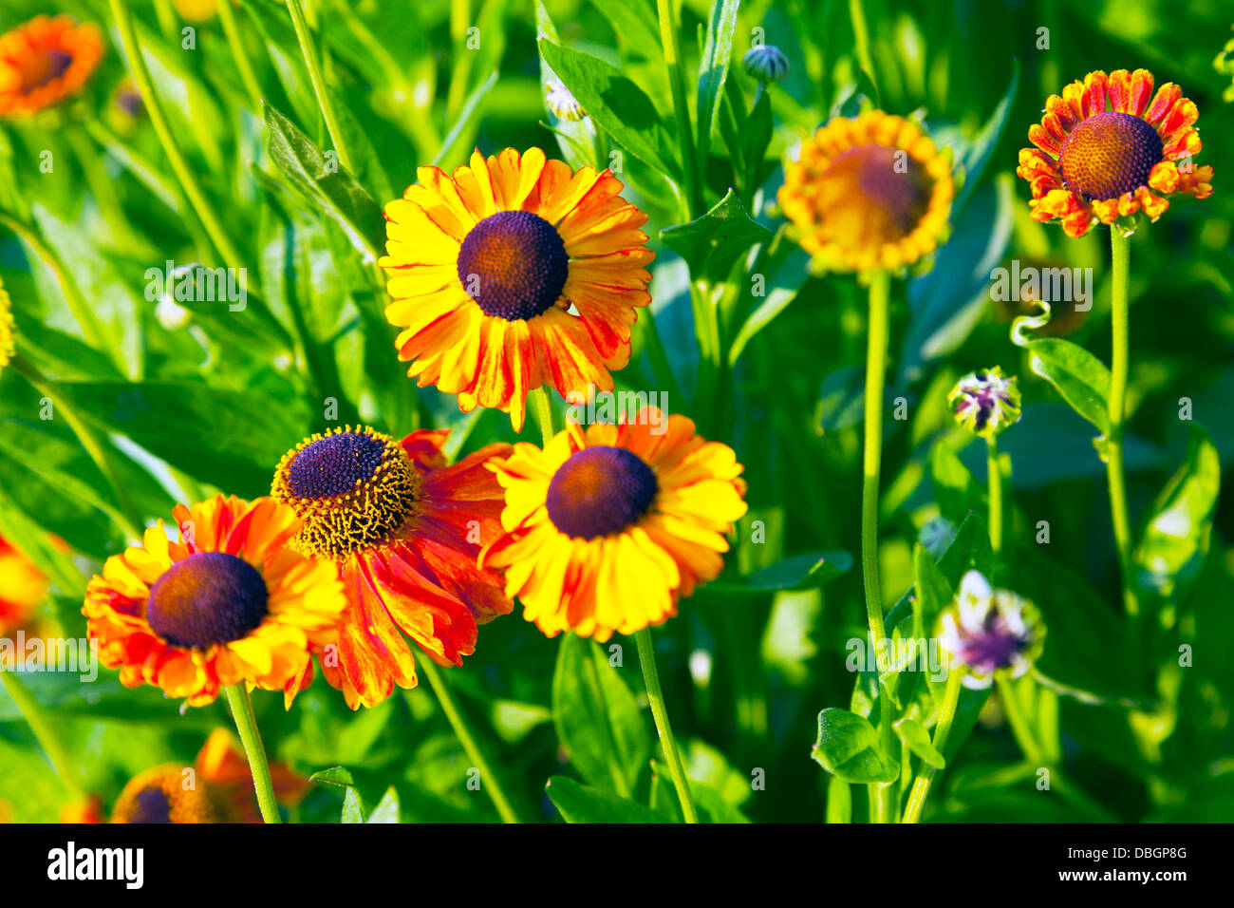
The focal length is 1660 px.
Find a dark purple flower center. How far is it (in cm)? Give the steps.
Location: (206, 600)
Edge pixels: (146, 614), (266, 588)
Span in the image = √((266 − 146)² + (614 − 588)²) = 123 px
Actual span ≈ 2.3 cm
Depth = focal length × actual span ÷ span in the image = 1660 × 2.3 ÷ 123 = 31.0 cm
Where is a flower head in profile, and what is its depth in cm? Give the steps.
Location: (395, 550)
Edge pixels: (370, 428), (415, 683)
Span in the image = √((415 − 370)² + (683 − 428)²) = 259 px
Actual span ≈ 5.4 cm
Depth = focal length × actual span ÷ span in the image = 1660 × 5.4 ÷ 259 = 34.6 cm
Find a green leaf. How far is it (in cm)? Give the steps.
Location: (197, 426)
Edge pixels: (62, 391), (294, 444)
Span in the image = √((294 − 62)² + (444 − 391)²) = 238 px
Actual span ≈ 5.6 cm
Depth = focal length × actual span ÷ span in the image = 1660 × 5.6 ÷ 238 = 39.1 cm
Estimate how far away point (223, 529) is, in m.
0.327
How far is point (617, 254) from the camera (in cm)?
33.0
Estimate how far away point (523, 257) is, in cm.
32.5
